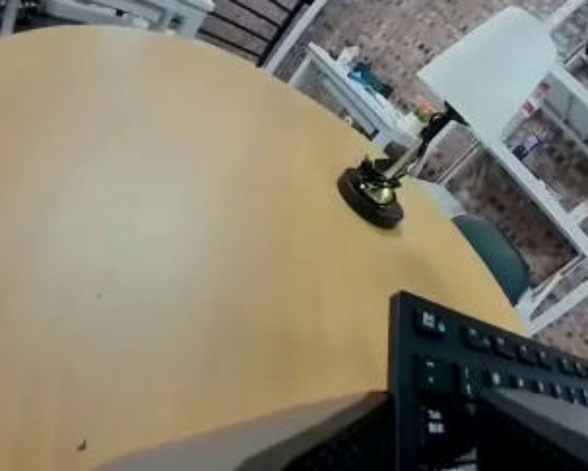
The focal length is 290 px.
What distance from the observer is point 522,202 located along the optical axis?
54.97 inches

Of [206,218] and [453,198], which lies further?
[453,198]

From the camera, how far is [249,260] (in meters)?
0.28

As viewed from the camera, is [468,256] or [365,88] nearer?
[468,256]

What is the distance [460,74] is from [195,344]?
40.7cm

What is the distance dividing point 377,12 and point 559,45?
1.54m

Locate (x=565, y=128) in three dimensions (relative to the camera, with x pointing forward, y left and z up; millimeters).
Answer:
(1135, -1480, 677)

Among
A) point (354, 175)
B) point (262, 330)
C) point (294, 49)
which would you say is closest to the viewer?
point (262, 330)

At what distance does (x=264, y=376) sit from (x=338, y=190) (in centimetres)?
32.9

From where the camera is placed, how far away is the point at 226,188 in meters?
0.34

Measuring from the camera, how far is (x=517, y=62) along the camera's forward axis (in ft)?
0.91

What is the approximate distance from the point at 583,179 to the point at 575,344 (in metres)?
1.07

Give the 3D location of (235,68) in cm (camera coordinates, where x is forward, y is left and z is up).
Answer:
(60.8, 14.0, 34.0)

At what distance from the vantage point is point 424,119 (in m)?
1.39

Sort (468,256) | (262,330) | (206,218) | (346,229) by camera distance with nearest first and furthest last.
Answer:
(262,330)
(206,218)
(346,229)
(468,256)

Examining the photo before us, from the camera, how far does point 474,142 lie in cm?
160.6

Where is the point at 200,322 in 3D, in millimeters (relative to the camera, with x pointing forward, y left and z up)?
(216, 68, -60)

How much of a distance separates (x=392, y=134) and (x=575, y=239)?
0.95 m

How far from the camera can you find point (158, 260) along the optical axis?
0.23 m

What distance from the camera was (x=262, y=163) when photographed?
41.0 cm

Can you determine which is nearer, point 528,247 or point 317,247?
point 317,247

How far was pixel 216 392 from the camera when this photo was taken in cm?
18.4

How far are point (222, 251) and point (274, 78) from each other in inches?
23.23
